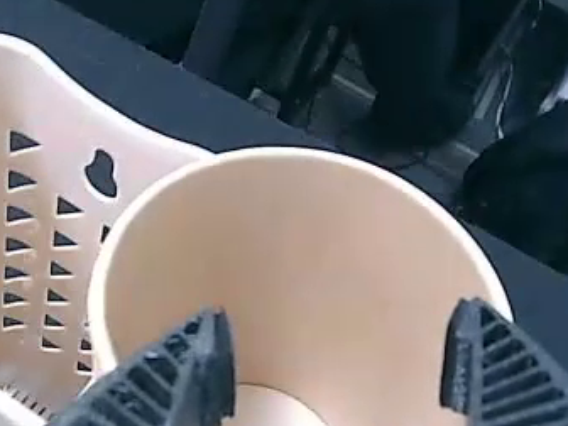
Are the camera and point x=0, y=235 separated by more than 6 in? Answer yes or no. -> Yes.
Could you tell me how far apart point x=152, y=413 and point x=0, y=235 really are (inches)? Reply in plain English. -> Taking depth into account, point x=152, y=413 and point x=0, y=235 are 6 in apart.
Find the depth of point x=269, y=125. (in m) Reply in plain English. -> The range from the camera to point x=269, y=125 is 0.42 m.
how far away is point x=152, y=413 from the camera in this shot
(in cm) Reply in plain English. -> Seen from the camera, point x=152, y=413 lies at a depth of 10 cm.
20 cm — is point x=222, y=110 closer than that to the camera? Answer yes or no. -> No.
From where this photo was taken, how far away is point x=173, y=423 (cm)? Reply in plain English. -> Point x=173, y=423 has a depth from the camera of 10 cm.
